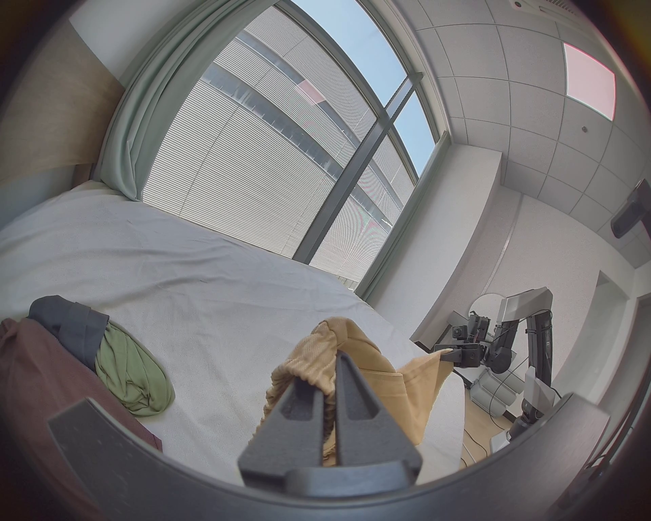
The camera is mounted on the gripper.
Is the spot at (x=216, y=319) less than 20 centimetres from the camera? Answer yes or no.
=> No
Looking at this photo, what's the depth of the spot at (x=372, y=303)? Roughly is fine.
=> Roughly 221 centimetres
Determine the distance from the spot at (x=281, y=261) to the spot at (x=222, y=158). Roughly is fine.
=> Roughly 78 centimetres
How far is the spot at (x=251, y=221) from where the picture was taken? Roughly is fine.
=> Roughly 121 centimetres
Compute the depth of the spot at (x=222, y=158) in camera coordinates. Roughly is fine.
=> Roughly 89 centimetres
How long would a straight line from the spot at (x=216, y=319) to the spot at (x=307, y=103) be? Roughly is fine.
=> Roughly 146 centimetres
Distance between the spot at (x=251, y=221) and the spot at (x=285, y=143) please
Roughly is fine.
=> Roughly 61 centimetres
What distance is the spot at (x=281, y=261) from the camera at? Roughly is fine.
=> Roughly 121 centimetres
